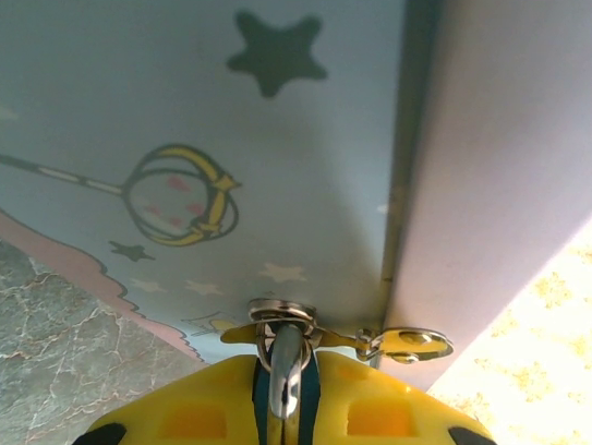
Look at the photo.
### Give the depth of the metal-shackled padlock @ (285, 388) relative to the camera. Use millimetres.
65

### Can you estimate how far the metal-shackled padlock @ (285, 388) is from the spot at pixel (261, 381) (millimetres)?
10

### Note to self: check how much farther the spot at pixel (75, 370) is from the camera than the spot at pixel (261, 381). Use millimetres.
66

